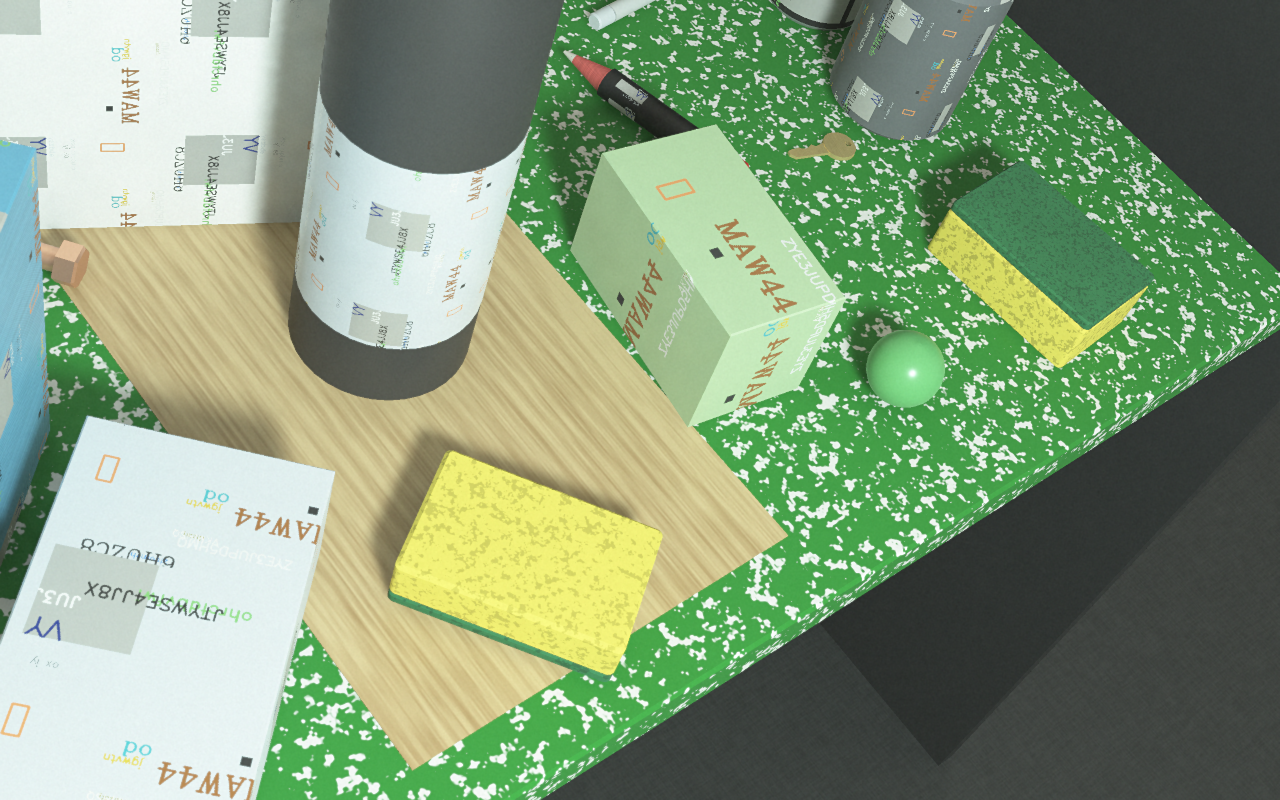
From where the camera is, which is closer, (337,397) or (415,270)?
(415,270)

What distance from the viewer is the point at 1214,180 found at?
116.4 centimetres

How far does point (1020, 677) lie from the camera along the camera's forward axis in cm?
153.2

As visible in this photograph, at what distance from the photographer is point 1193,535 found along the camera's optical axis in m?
1.953

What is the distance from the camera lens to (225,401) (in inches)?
30.00

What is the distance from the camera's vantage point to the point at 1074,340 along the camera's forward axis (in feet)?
2.915

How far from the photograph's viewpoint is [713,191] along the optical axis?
2.673 feet

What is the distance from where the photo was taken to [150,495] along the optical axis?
65.1 centimetres

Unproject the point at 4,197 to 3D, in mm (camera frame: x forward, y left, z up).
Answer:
(576, 220, 70)

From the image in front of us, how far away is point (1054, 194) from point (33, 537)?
566mm

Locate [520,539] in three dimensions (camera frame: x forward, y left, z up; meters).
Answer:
(0.723, 0.052, -0.061)

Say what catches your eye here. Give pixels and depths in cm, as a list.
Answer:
- key (828, 147): 96.4 cm
- ball (905, 368): 83.3 cm

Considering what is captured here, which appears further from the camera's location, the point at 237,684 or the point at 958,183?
the point at 958,183

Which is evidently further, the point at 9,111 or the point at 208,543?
the point at 9,111

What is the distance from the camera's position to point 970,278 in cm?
92.2

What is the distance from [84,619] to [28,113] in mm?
246

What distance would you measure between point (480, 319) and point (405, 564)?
0.168 meters

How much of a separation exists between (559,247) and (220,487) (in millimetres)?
269
